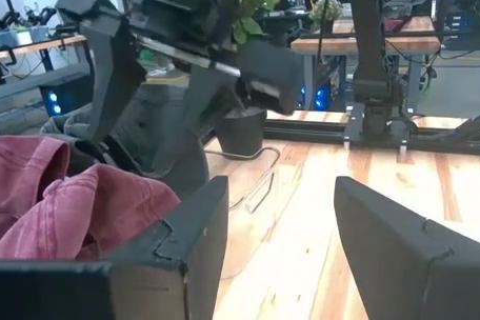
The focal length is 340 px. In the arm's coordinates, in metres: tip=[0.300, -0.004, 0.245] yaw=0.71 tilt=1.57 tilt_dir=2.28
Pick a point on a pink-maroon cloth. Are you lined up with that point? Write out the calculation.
Pink-maroon cloth: at (1, 208)
Where the gripper would land if it went straight down: below the picture
Gap right in the picture ≈ -0.298 m
Gap up in the picture ≈ 0.219 m
Picture right, in the arm's axes = (cos(yaw), sin(yaw)) = (cos(0.71), sin(0.71)) = (0.758, 0.652)
Picture up, in the arm's axes = (-sin(yaw), cos(yaw)) = (-0.652, 0.758)
Move = gap right × picture right + gap up × picture up = -0.298 × (0.758, 0.652) + 0.219 × (-0.652, 0.758) = (-0.369, -0.028) m
New position = tip + move = (0.300, -0.004) + (-0.369, -0.028) = (-0.069, -0.032) m
Distance to move = √((-0.369)² + (-0.028)²) = 0.370 m
Lined up (within 0.02 m)? 0.370 ≥ 0.02, so no
